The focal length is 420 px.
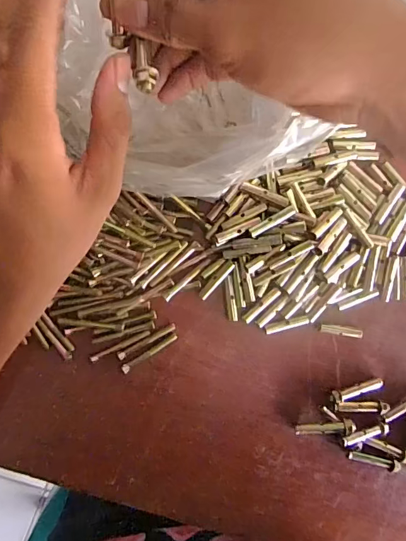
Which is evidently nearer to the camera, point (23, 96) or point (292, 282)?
point (23, 96)

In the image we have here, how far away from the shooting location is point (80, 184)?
0.672 feet

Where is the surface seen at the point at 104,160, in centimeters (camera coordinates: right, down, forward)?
(-4.9, -5.4, 20.6)

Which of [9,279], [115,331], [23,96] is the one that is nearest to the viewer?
[23,96]

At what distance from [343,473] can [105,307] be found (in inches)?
9.80

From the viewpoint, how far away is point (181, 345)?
0.329 metres

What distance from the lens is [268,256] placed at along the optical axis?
320 millimetres

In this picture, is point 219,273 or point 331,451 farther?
point 331,451

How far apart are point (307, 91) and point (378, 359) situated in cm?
25.8

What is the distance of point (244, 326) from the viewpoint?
0.333 metres

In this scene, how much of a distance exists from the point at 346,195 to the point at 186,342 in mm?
173

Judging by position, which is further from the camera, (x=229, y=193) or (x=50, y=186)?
(x=229, y=193)

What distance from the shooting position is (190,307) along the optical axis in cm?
32.6

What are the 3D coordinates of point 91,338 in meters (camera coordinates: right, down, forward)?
(-0.085, 0.052, 0.314)

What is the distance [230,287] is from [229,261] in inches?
0.86

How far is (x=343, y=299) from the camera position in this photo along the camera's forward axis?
34.1cm

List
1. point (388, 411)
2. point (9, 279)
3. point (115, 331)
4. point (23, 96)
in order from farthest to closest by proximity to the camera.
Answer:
1. point (388, 411)
2. point (115, 331)
3. point (9, 279)
4. point (23, 96)

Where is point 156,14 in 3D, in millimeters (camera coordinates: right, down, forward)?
(-22, -121, 196)

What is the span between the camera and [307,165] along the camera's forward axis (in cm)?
33.0

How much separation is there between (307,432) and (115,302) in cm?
19.0

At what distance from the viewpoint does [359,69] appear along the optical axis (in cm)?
16.6

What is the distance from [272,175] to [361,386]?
0.189 meters

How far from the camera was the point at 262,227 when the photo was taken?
308 mm
